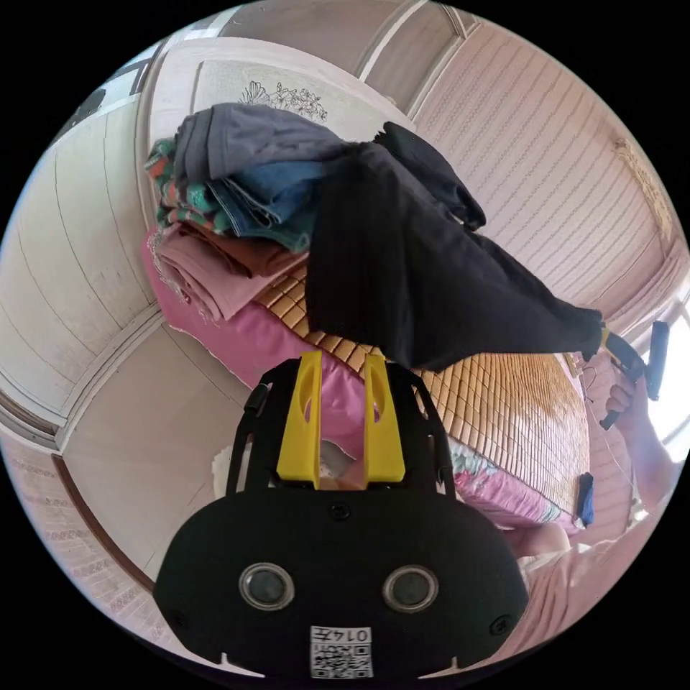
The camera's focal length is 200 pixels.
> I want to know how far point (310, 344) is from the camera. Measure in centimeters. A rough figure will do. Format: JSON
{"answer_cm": 30}
